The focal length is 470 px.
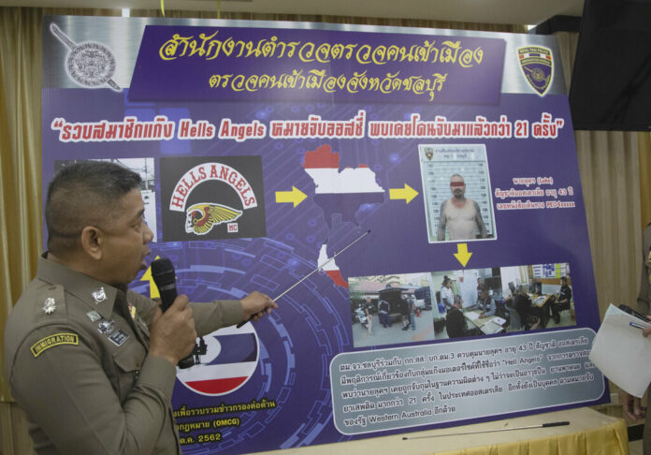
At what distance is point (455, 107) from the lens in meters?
2.39

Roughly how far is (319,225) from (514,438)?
1259 millimetres

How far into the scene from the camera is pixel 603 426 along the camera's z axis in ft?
6.87

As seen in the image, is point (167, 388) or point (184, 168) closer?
point (167, 388)

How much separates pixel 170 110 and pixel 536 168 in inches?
72.0

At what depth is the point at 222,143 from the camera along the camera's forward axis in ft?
6.92

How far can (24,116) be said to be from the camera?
306cm

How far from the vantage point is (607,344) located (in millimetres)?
2102

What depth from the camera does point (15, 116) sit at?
3.06 meters

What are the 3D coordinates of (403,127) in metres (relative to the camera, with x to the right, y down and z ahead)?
(0.38, -0.49, 2.30)

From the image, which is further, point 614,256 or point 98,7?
point 614,256

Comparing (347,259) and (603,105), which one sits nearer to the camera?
(347,259)

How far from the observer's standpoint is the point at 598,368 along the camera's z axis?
2.23m

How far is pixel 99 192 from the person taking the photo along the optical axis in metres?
1.15

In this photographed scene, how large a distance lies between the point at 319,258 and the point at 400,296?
43 cm

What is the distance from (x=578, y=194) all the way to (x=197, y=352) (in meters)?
2.06

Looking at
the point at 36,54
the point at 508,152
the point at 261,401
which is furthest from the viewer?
the point at 36,54

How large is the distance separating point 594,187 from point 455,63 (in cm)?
216

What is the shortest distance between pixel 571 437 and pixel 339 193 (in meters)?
1.47

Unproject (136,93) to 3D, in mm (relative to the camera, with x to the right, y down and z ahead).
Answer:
(-821, -582, 2043)

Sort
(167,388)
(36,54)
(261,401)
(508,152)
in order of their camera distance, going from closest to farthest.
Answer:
(167,388) < (261,401) < (508,152) < (36,54)

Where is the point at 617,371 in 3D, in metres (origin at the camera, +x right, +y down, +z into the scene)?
(1.30, 0.64, 2.09)

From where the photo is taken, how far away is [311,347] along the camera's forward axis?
2096 mm
